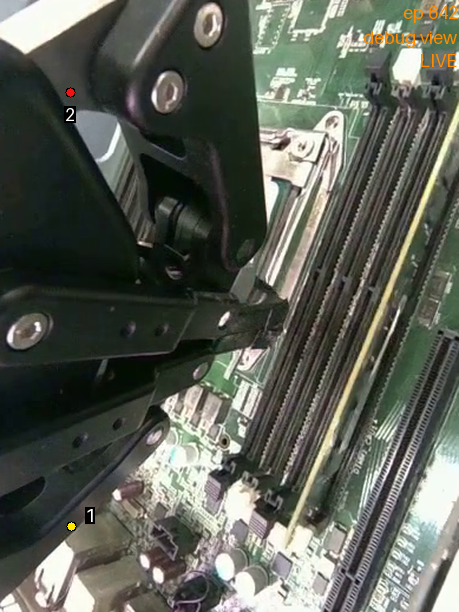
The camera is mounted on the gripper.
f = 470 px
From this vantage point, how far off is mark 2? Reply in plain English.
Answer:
2.6 in, roughly.
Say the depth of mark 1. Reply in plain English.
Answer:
It's about 4.0 in away.
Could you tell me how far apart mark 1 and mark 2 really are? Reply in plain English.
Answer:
Approximately 3.4 in.
